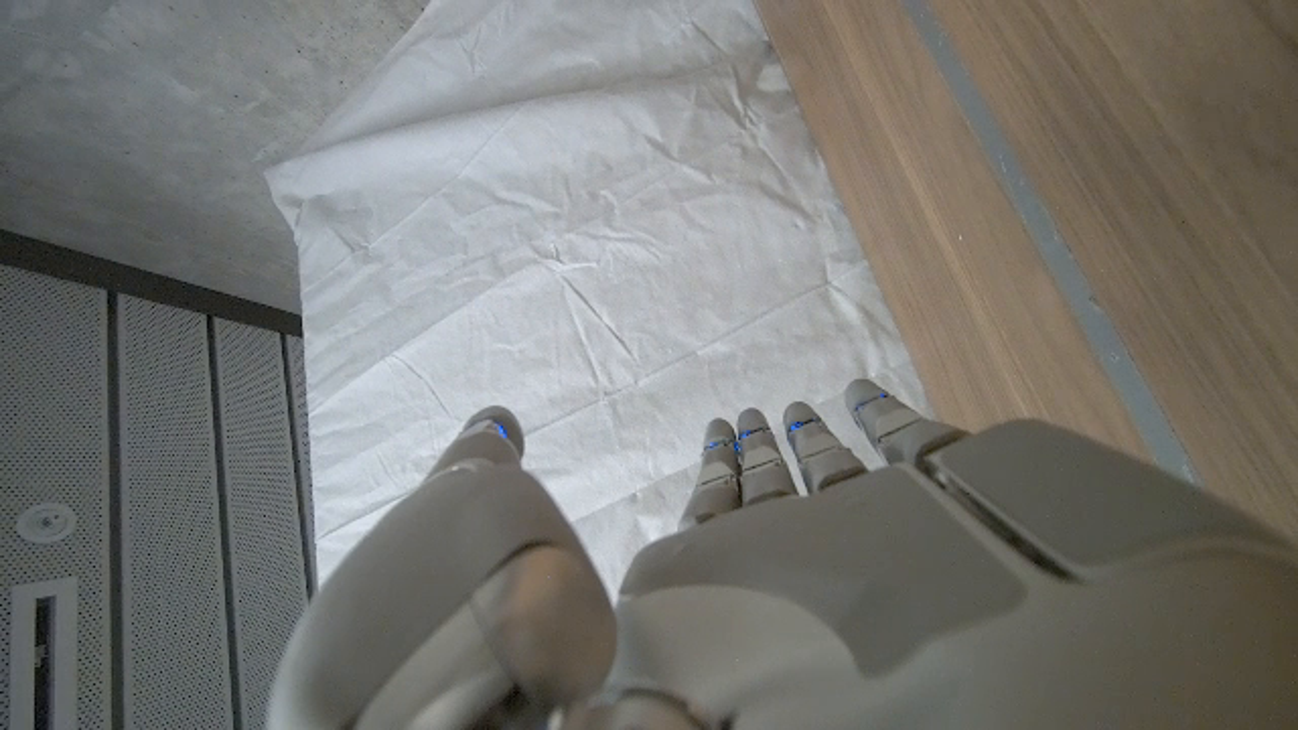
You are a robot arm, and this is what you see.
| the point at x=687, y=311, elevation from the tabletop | 0.20 m |
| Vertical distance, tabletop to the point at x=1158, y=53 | 0.00 m |
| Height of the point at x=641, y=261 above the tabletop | 0.24 m |
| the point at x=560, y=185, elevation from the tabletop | 0.31 m |
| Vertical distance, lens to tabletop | 0.15 m |
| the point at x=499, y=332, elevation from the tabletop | 0.45 m |
